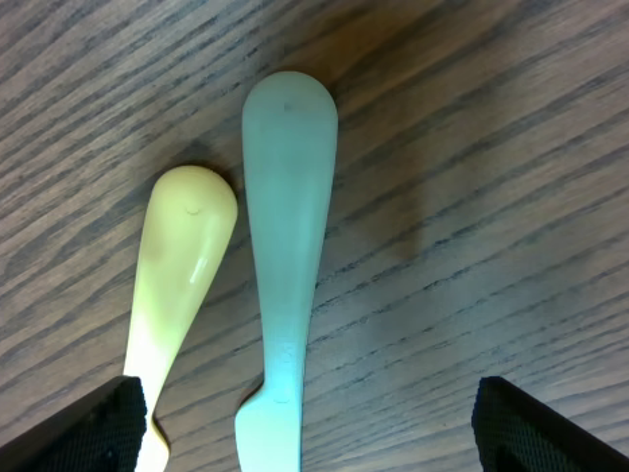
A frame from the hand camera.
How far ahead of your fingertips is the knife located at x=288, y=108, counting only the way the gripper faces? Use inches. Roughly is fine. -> Around 1 inch.
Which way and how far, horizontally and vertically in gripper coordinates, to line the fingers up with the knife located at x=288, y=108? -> To center the knife located at x=288, y=108 on the tool axis, the gripper moves 0.1 inches left and 2.3 inches up.
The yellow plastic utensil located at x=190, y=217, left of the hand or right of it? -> Left.
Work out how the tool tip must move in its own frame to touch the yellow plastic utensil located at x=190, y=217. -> You'd move 1.1 inches left, 1.2 inches up and 1.2 inches forward.
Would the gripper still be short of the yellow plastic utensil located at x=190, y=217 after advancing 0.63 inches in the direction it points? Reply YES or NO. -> YES.
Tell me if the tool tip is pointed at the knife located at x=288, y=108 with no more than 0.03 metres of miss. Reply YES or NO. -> NO.
